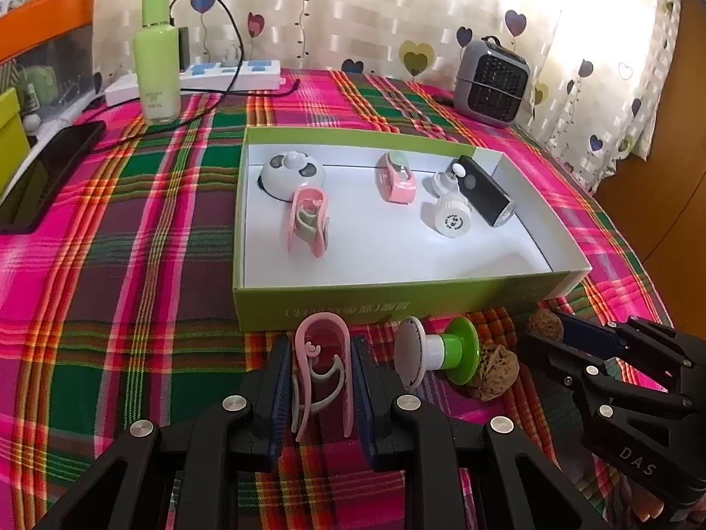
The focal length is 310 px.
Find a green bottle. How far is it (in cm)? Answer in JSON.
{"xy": [157, 61], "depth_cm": 22.2}
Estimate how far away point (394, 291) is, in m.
0.131
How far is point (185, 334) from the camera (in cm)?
13.9
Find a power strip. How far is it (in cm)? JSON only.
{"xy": [257, 75], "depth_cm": 33.6}
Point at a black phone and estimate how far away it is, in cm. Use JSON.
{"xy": [82, 140], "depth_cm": 22.4}
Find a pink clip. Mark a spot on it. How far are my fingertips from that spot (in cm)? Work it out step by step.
Where the fingertips would meet: pixel (318, 345), depth ≈ 13.1 cm
Pink clip: pixel (309, 201), depth ≈ 19.1 cm
Ahead = object depth - fingertip depth = 19.1 - 13.1 = 6.0 cm
Right of the fingertips ≈ -0.6 cm
Down from the fingertips ≈ -7.5 cm
Total distance = √(ahead² + right² + down²) = √(6.0² + (-0.6)² + (-7.5)²) = 9.6 cm
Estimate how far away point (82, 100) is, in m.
0.341
